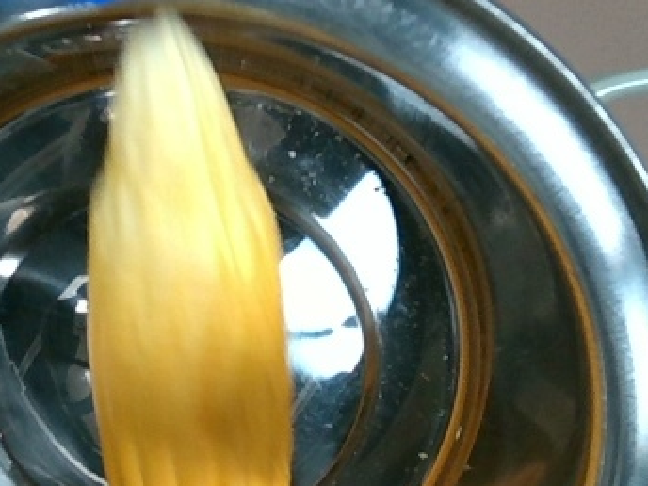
Tell me the distance from the camera to the pot wall seen at 400,396. Give it in centimetres. Just the number.
Answer: 24.7
What's the range from the camera to pixel 213,375 (centimetres)? Just the number.
Answer: 15.5
How far into the scene is pixel 221,17, counting from the camera (centimetres)? Just the number.
Answer: 14.9
